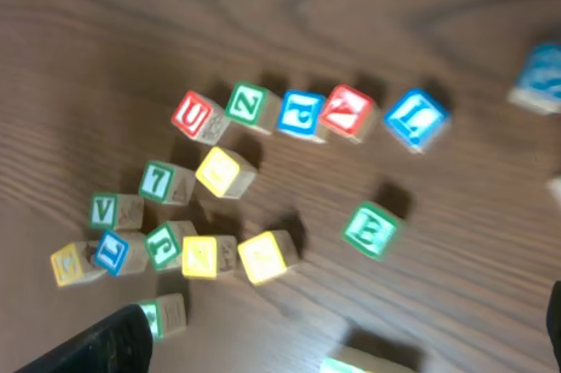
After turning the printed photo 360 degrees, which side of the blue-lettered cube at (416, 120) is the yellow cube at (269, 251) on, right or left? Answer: left
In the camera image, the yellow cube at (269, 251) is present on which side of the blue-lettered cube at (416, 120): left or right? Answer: left
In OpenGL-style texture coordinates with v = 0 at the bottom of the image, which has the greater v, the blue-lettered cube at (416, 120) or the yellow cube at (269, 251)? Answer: the blue-lettered cube
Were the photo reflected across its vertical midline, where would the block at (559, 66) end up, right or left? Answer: left
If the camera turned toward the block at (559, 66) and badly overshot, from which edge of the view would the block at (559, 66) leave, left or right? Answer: left
